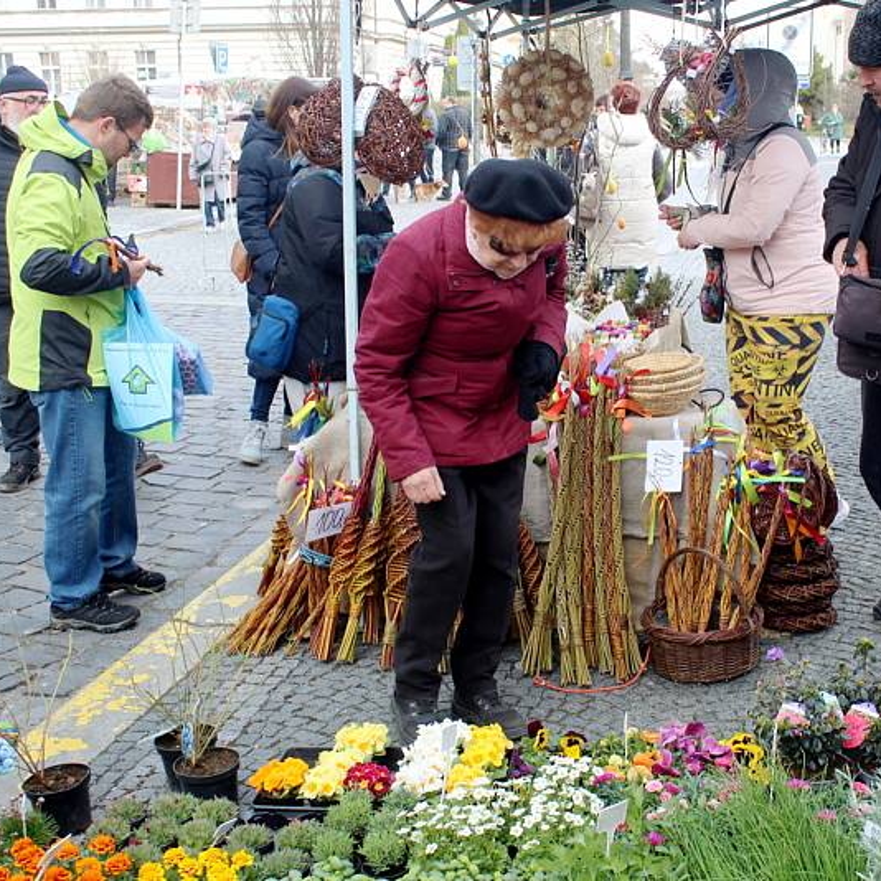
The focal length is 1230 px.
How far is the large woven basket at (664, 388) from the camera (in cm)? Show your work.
Endpoints: (625, 376), (704, 376)
Actual span ~ 29.7 cm
Span in the image = 704 - 625 = 79 px
Distance = focal length * actual span / span in the image = 1230 * 29.7 / 79 = 462.4 cm
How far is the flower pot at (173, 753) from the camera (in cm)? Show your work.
Endpoints: (178, 726), (178, 791)
Actual span ~ 18.8 cm
Span in the image = 791 - 726 = 65 px
Distance = focal length * actual span / span in the image = 1230 * 18.8 / 65 = 355.8 cm
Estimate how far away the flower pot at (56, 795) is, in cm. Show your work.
Endpoints: (60, 763), (60, 836)
Actual span ~ 19.3 cm
Span in the image = 836 - 763 = 73 px
Distance = focal length * actual span / span in the image = 1230 * 19.3 / 73 = 325.2 cm
